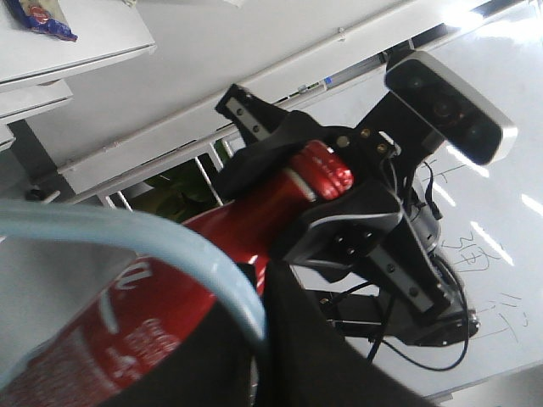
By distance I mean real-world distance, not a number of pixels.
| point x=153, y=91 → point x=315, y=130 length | 127.7 cm |
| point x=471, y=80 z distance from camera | 108.1 cm |
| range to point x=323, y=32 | 132.8 cm |
